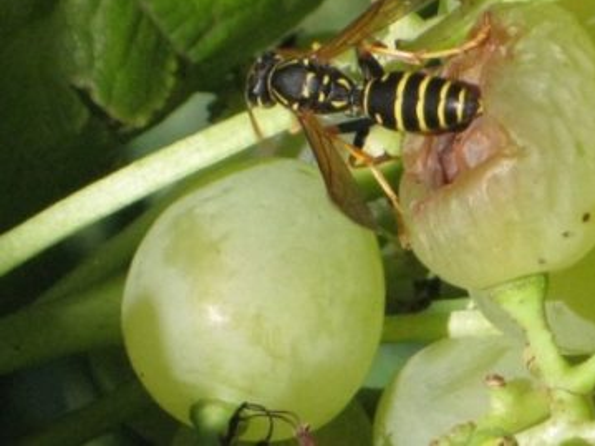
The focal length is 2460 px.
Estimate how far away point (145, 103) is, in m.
0.212
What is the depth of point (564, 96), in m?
0.165
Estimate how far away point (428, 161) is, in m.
0.169
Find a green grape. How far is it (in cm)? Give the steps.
Pixel: (519, 156)
Endpoints: (466, 286), (575, 24)
Apparent span = √((575 − 466)² + (286 − 24)²) = 284 px
True span ≈ 1.9 cm
Depth = focal length × true span ÷ apparent span = 2460 × 1.9 ÷ 284 = 16.5 cm
